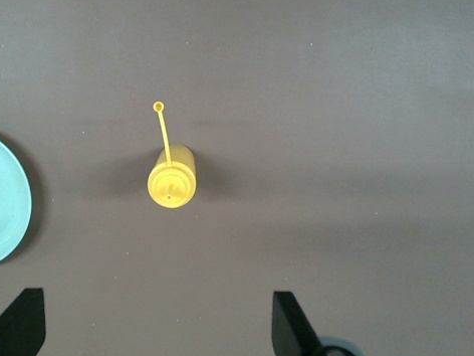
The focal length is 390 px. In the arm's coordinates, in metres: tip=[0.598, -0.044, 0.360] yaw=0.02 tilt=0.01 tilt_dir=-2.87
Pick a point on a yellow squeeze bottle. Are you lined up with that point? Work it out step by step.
Yellow squeeze bottle: pixel (172, 176)
Going straight down, the gripper lands at: (176, 195)
Offset right in the image ≈ -0.005 m
Offset up in the image ≈ 0.017 m
Image right, in the arm's axes = (cos(yaw), sin(yaw)) = (cos(0.02), sin(0.02)) = (1.000, 0.020)
Image up, in the arm's axes = (-sin(yaw), cos(yaw)) = (-0.020, 1.000)
Move = offset right × image right + offset up × image up = -0.005 × (1.000, 0.020) + 0.017 × (-0.020, 1.000) = (-0.005, 0.017) m
Goal = tip + move = (0.598, -0.044) + (-0.005, 0.017) = (0.593, -0.027) m
Length of the move = √((-0.005)² + 0.017²) = 0.018 m
Lined up (within 0.02 m)? 0.018 < 0.02, so yes
